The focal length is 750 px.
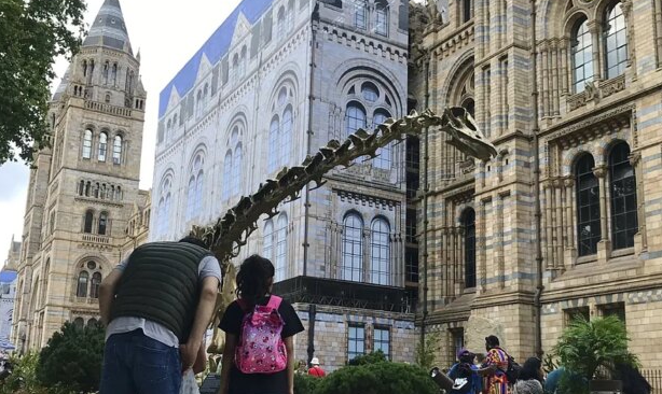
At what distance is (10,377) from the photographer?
15.3m

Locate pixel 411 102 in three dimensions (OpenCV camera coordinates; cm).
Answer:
(332, -390, 3074)

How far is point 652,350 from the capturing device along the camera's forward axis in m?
18.2

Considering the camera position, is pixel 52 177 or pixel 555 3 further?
pixel 52 177

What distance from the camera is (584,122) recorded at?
69.8ft

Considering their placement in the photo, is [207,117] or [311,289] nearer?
[311,289]

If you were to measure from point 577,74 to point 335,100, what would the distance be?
351 inches

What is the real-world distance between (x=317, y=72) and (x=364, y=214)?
216 inches

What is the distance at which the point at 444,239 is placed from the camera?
2717cm

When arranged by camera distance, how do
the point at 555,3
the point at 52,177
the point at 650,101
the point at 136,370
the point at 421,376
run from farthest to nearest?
the point at 52,177
the point at 555,3
the point at 650,101
the point at 421,376
the point at 136,370

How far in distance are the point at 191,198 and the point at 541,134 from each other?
19.8 metres

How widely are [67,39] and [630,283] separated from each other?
47.6 ft

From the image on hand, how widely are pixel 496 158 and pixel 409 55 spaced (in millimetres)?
9316

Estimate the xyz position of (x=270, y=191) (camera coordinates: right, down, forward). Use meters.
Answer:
(-0.75, -0.07, 9.31)

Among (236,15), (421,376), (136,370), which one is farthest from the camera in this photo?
(236,15)

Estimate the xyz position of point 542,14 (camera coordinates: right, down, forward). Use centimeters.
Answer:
(672, -580, 2348)

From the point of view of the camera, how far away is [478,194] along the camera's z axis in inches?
951

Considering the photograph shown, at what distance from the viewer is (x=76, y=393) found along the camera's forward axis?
12078 millimetres

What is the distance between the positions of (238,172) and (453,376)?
818 inches

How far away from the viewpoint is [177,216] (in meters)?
38.3

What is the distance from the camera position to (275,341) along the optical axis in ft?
16.1

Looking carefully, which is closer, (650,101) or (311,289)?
(650,101)

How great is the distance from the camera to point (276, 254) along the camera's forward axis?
27440 mm
